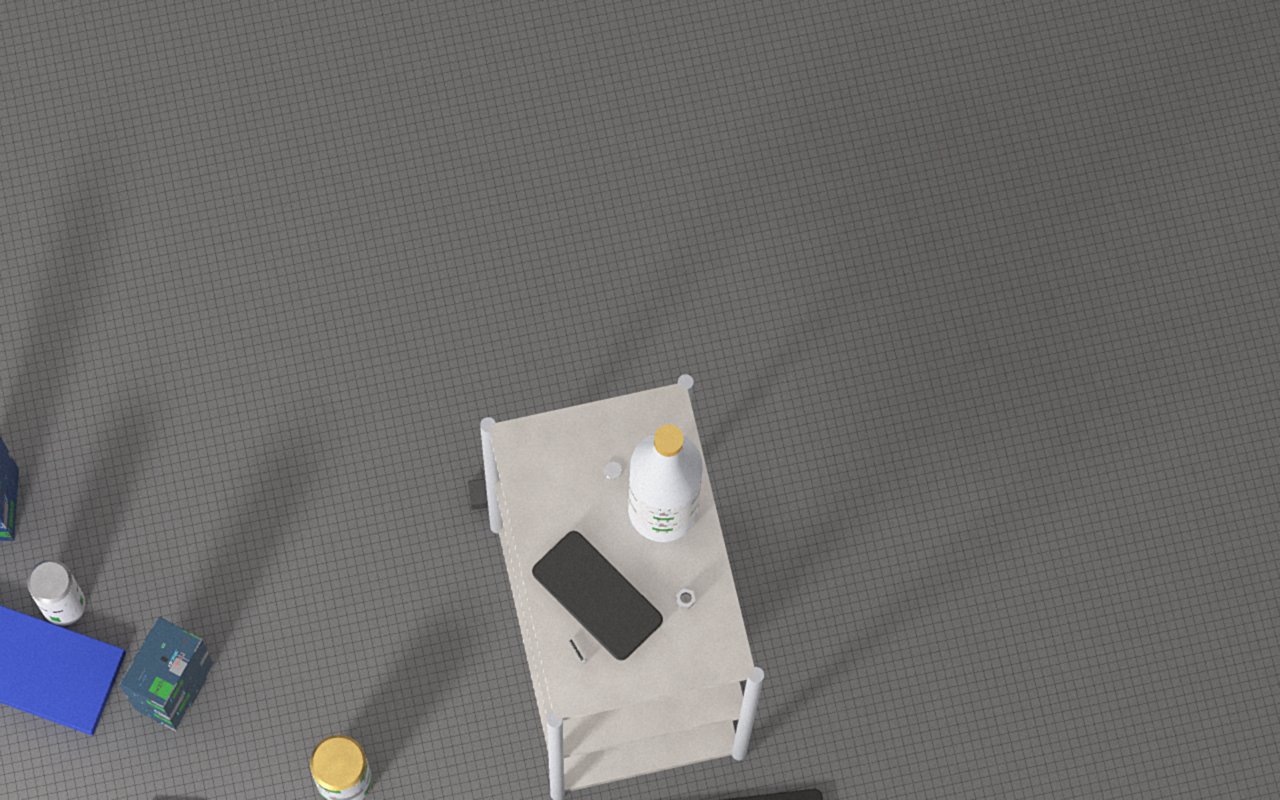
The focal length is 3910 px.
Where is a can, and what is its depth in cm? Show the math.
Pixel: (340, 769)
Edge pixels: (310, 767), (368, 767)
Apparent size = 368 − 310 = 58 px
Physical size ≈ 6.8 cm
Depth = focal length × physical size / apparent size = 3910 × 6.8 / 58 = 458.4 cm
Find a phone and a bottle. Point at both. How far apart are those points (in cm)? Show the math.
Phone: at (597, 595), depth ≈ 424.2 cm
Bottle: at (665, 485), depth ≈ 406.6 cm
Difference across the image ≈ 14.3 cm
Depth difference = 424.2 − 406.6 = 17.6 cm
Straight-line distance = √(difference across the image² + depth difference²) = √(14.3² + 17.6²) = 22.7 cm
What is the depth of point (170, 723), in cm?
464.7
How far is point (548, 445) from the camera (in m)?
4.294
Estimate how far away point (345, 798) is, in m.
4.615
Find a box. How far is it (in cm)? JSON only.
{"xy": [167, 674], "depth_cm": 455.1}
